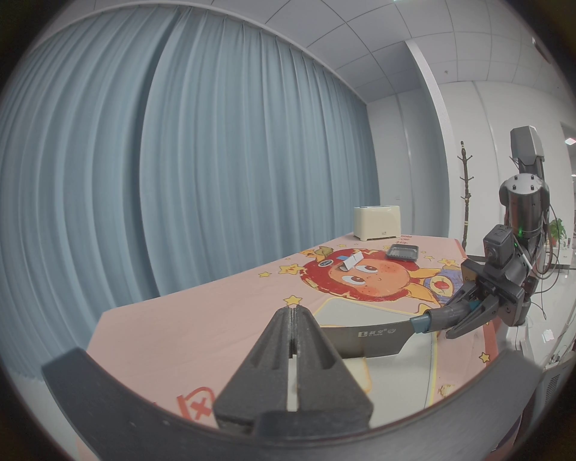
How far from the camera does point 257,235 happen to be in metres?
1.036

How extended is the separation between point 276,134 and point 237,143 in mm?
351

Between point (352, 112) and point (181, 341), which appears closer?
point (181, 341)

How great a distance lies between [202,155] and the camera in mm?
797

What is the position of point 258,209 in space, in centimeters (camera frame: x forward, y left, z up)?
(105.1, 20.4, 13.8)

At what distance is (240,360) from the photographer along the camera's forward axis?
160mm

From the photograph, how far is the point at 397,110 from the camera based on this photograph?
1.879m

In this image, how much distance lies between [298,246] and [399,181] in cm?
220.4

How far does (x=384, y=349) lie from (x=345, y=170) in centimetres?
191.7

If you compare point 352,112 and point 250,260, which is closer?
point 250,260

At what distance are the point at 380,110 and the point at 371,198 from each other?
167.6cm

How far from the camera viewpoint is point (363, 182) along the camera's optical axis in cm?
207.3

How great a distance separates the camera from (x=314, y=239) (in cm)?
144.3

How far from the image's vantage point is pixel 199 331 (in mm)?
208

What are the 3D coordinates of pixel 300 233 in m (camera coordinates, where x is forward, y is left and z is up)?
(1.327, -0.106, -0.032)

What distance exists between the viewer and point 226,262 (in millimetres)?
906

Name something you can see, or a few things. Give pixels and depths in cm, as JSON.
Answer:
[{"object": "knife", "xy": [369, 337], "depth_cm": 9.2}, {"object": "cream toaster", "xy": [376, 222], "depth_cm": 68.0}, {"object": "small dark tray", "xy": [403, 252], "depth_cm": 46.4}]

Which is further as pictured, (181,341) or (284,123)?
(284,123)
